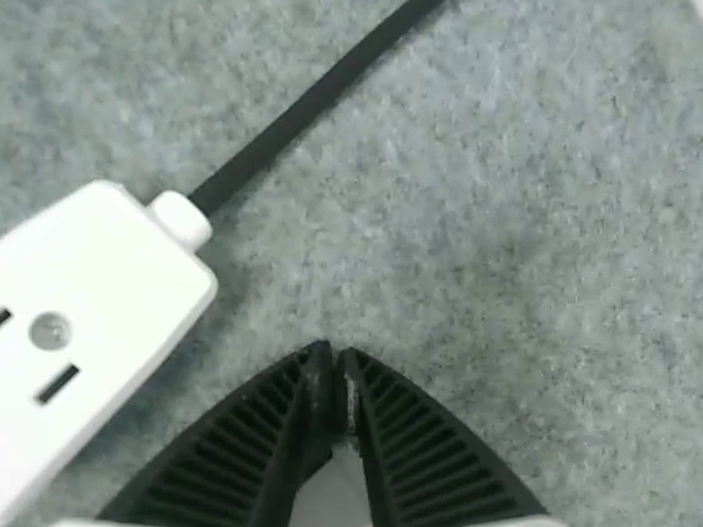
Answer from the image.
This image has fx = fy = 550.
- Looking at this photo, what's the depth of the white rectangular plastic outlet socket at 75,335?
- about 8.7 cm
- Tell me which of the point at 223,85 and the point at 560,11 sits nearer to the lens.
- the point at 223,85
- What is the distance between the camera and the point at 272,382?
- about 11.1 cm
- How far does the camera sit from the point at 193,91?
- about 12.1 cm
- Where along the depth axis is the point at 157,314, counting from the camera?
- about 9.4 cm
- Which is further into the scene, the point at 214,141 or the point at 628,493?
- the point at 628,493
